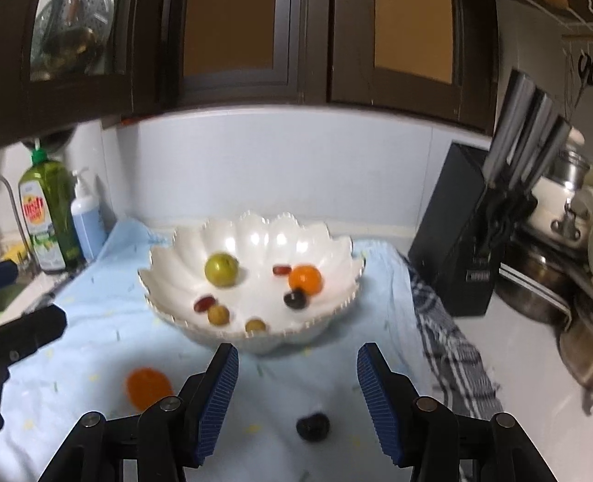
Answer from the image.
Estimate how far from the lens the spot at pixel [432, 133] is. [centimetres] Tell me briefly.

42.3 centimetres, roughly.

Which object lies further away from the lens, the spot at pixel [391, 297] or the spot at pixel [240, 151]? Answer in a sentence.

My answer is the spot at pixel [240, 151].

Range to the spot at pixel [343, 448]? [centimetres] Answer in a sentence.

Its depth is about 18.8 centimetres.

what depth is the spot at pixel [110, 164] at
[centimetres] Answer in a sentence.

That's 44.2 centimetres.

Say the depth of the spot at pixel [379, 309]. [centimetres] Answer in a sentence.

That's 36.1 centimetres.

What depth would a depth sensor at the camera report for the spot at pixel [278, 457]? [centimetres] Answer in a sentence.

Its depth is about 18.1 centimetres.

